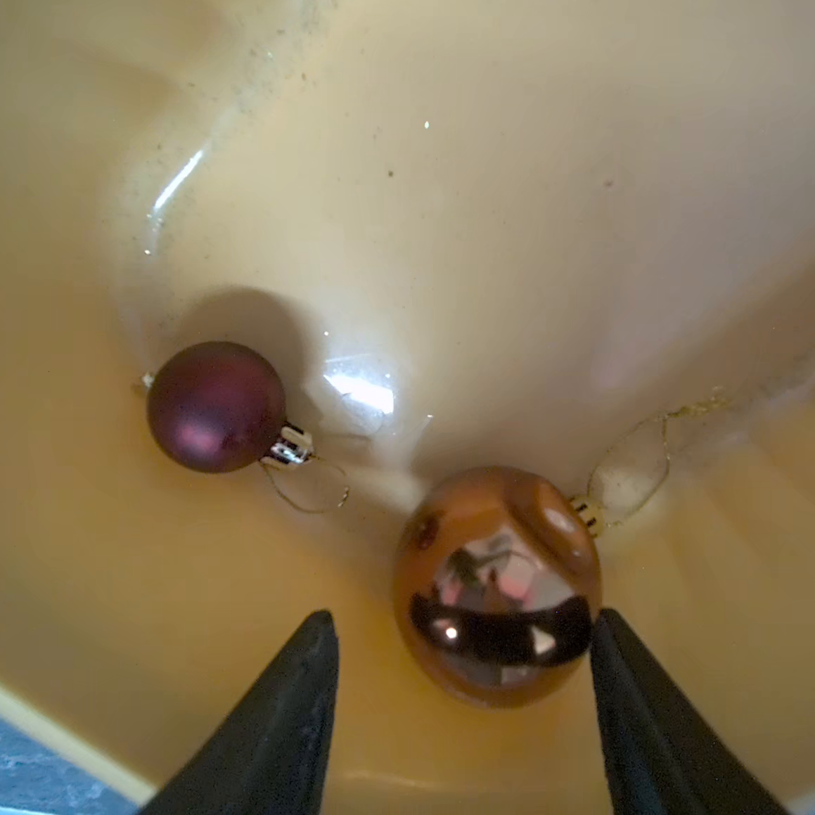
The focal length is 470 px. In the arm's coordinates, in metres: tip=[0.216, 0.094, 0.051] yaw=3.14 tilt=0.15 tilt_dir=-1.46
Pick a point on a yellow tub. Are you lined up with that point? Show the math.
Yellow tub: at (560, 204)
Spot straight below the gripper: (470, 649)
Offset right in the image ≈ 0.019 m
Offset up in the image ≈ 0.080 m
Image right, in the arm's axes = (cos(yaw), sin(yaw)) = (cos(3.14), sin(3.14)) = (-1.000, 0.002)
Image up, in the arm's axes = (-sin(yaw), cos(yaw)) = (-0.002, -1.000)
Move = offset right * image right + offset up * image up = 0.019 * (-1.000, 0.002) + 0.080 * (-0.002, -1.000) = (-0.019, -0.080) m
Goal = tip + move = (0.216, 0.094) + (-0.019, -0.080) = (0.197, 0.014) m
Distance to move = sqrt((-0.019)^2 + (-0.080)^2) = 0.082 m
Lined up (within 0.02 m)? 0.082 >= 0.02, so no
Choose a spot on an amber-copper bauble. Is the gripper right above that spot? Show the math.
Amber-copper bauble: at (499, 561)
Spot straight below the gripper: (470, 649)
Offset right in the image ≈ 0.005 m
Offset up in the image ≈ 0.018 m
Image right, in the arm's axes = (cos(yaw), sin(yaw)) = (cos(3.14), sin(3.14)) = (-1.000, 0.002)
Image up, in the arm's axes = (-sin(yaw), cos(yaw)) = (-0.002, -1.000)
Move = offset right * image right + offset up * image up = 0.005 * (-1.000, 0.002) + 0.018 * (-0.002, -1.000) = (-0.005, -0.018) m
Goal = tip + move = (0.216, 0.094) + (-0.005, -0.018) = (0.211, 0.076) m
Distance to move = sqrt((-0.005)^2 + (-0.018)^2) = 0.019 m
Lined up (within 0.02 m)? 0.019 < 0.02, so yes
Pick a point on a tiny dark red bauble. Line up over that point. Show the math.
Tiny dark red bauble: at (218, 394)
Spot straight below the gripper: (470, 649)
Offset right in the image ≈ -0.060 m
Offset up in the image ≈ 0.041 m
Image right, in the arm's axes = (cos(yaw), sin(yaw)) = (cos(3.14), sin(3.14)) = (-1.000, 0.002)
Image up, in the arm's axes = (-sin(yaw), cos(yaw)) = (-0.002, -1.000)
Move = offset right * image right + offset up * image up = -0.060 * (-1.000, 0.002) + 0.041 * (-0.002, -1.000) = (0.060, -0.041) m
Goal = tip + move = (0.216, 0.094) + (0.060, -0.041) = (0.276, 0.053) m
Distance to move = sqrt(0.060^2 + (-0.041)^2) = 0.073 m
Lined up before moving (within 0.02 m)? 0.073 >= 0.02, so no
